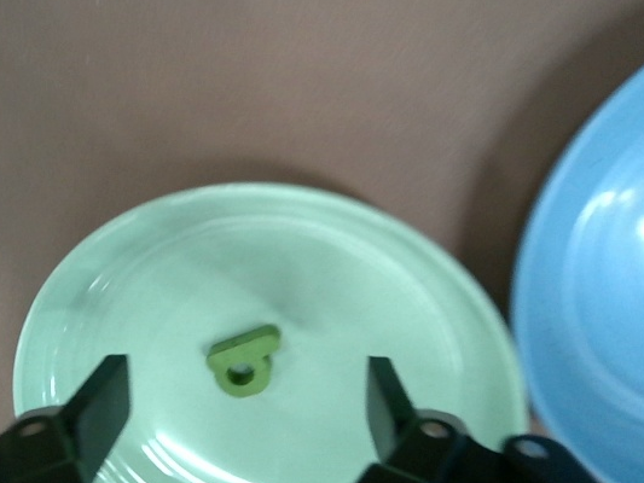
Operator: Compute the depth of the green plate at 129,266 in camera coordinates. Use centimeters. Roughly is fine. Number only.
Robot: 19
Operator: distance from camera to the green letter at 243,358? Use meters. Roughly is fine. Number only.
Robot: 0.19
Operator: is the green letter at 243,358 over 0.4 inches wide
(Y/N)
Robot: Y
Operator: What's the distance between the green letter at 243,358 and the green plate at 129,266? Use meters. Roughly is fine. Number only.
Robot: 0.06
